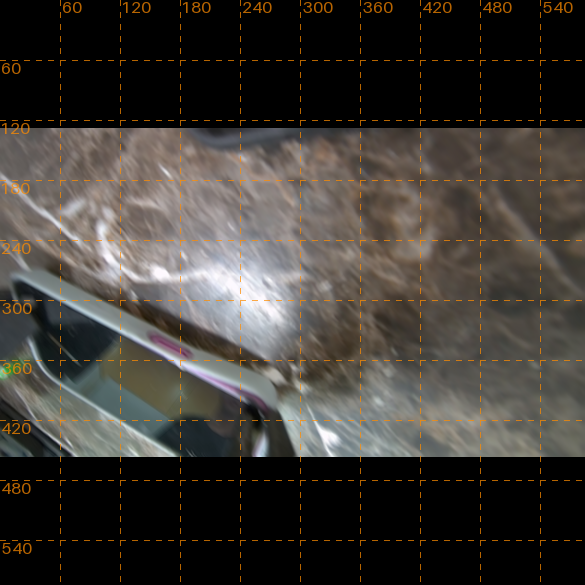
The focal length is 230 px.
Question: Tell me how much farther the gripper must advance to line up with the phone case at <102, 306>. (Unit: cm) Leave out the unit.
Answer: 3.5

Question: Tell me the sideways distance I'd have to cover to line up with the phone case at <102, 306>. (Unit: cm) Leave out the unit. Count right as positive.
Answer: -7.4

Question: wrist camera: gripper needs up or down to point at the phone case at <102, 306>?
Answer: up

